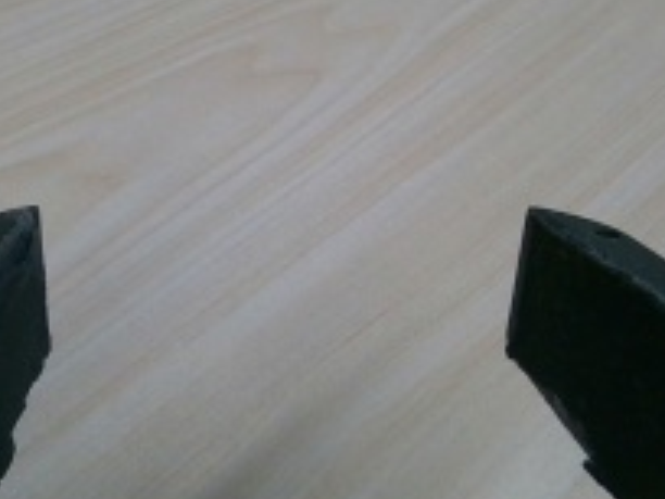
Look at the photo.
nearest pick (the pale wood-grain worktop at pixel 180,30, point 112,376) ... Point 112,376
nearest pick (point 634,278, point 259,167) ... Point 634,278
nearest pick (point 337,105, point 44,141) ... Point 44,141
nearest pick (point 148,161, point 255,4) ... Point 148,161
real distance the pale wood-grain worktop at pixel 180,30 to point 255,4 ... 3 centimetres
